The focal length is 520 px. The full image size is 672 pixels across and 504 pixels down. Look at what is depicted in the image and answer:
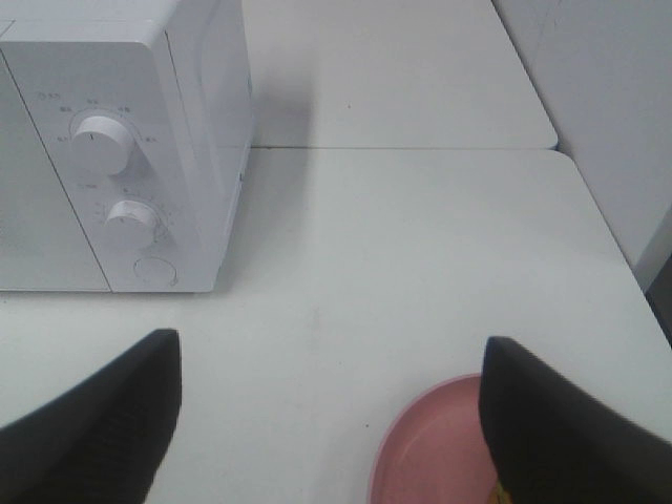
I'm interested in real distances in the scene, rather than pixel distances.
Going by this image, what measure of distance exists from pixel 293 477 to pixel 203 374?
0.113m

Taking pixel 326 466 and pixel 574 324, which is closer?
pixel 326 466

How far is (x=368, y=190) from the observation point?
1.946 feet

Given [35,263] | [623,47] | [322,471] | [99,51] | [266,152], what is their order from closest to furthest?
1. [99,51]
2. [322,471]
3. [35,263]
4. [623,47]
5. [266,152]

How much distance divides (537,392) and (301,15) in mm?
905

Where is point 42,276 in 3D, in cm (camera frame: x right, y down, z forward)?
(-25.3, 3.8, 45.6)

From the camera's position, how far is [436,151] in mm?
646

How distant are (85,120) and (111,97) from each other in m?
0.026

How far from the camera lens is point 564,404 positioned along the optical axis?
0.090m

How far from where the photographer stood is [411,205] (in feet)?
1.892

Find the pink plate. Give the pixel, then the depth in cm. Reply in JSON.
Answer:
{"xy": [437, 453], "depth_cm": 38.4}

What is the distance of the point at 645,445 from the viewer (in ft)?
0.257

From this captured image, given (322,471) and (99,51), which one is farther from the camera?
(322,471)

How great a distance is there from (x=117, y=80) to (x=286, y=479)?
0.289 metres

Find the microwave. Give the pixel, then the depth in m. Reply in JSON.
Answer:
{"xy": [116, 152], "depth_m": 0.344}

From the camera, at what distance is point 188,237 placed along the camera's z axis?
0.420 meters

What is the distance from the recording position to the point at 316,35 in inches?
33.64

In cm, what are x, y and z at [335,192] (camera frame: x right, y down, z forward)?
(-0.1, -4.6, 59.2)

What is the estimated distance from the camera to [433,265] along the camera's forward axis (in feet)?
1.687
